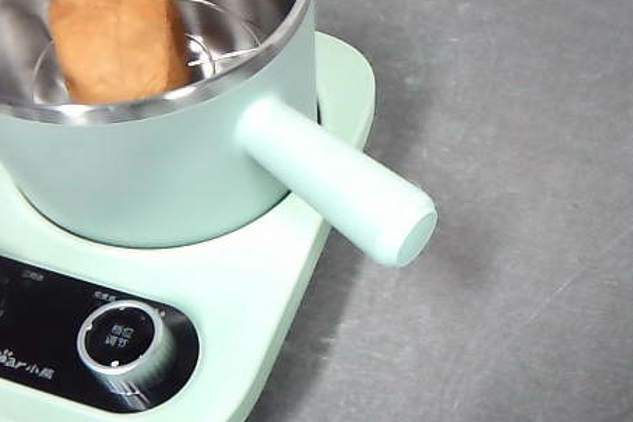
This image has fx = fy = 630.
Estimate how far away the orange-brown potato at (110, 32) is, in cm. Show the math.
Actual size ~ 4.9 cm
Edge pixels: (53, 41), (178, 22)
Size in the image = sqrt((178 - 53)**2 + (41 - 22)**2) = 126 px
Distance = focal length * actual size / size in the image = 630 * 4.9 / 126 = 24.5 cm
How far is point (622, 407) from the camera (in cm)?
32.6
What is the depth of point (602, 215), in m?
0.39
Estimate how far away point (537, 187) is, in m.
0.40
